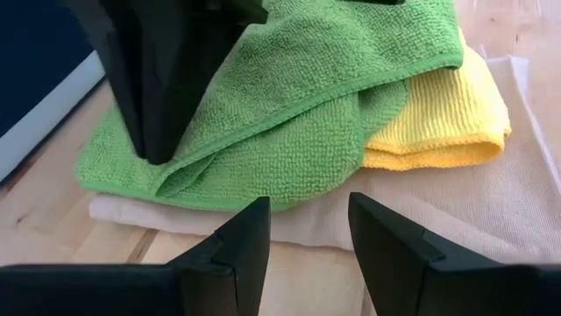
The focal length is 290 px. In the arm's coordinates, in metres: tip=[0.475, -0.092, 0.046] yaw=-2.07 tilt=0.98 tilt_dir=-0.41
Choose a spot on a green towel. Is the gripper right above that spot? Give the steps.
Green towel: at (307, 90)
Spot straight below the gripper: (314, 255)
Error right in the picture ≈ 0.003 m
Error up in the picture ≈ 0.051 m
Picture right, in the arm's axes = (cos(yaw), sin(yaw)) = (cos(-2.07), sin(-2.07)) = (-0.479, -0.878)
Picture up, in the arm's axes = (-sin(yaw), cos(yaw)) = (0.878, -0.479)
Move = error right * picture right + error up * picture up = 0.003 * (-0.479, -0.878) + 0.051 * (0.878, -0.479) = (0.043, -0.027) m
Goal = tip + move = (0.475, -0.092) + (0.043, -0.027) = (0.518, -0.119) m
Length of the move = sqrt(0.043^2 + (-0.027)^2) = 0.051 m
Lined up (within 0.02 m)? 0.051 >= 0.02, so no
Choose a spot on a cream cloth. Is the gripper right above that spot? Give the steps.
Cream cloth: at (487, 204)
Spot straight below the gripper: (314, 255)
Error right in the picture ≈ 0.092 m
Error up in the picture ≈ 0.019 m
Picture right, in the arm's axes = (cos(yaw), sin(yaw)) = (cos(-2.07), sin(-2.07)) = (-0.479, -0.878)
Picture up, in the arm's axes = (-sin(yaw), cos(yaw)) = (0.878, -0.479)
Move = error right * picture right + error up * picture up = 0.092 * (-0.479, -0.878) + 0.019 * (0.878, -0.479) = (-0.027, -0.090) m
Goal = tip + move = (0.475, -0.092) + (-0.027, -0.090) = (0.448, -0.182) m
Length of the move = sqrt((-0.027)^2 + (-0.090)^2) = 0.094 m
Lined up (within 0.02 m)? 0.094 >= 0.02, so no
